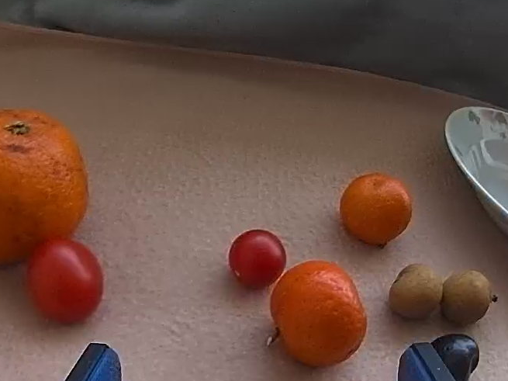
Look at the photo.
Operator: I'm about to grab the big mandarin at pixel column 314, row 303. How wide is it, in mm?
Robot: That'd be about 33 millimeters.
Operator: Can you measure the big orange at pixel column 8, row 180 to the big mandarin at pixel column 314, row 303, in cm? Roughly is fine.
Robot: Around 12 centimeters.
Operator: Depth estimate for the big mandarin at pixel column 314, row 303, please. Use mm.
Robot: About 167 millimeters from the camera.
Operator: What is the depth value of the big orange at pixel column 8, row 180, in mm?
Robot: It's roughly 161 millimeters from the lens.
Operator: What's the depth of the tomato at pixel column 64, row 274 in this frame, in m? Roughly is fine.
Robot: The depth is 0.17 meters.
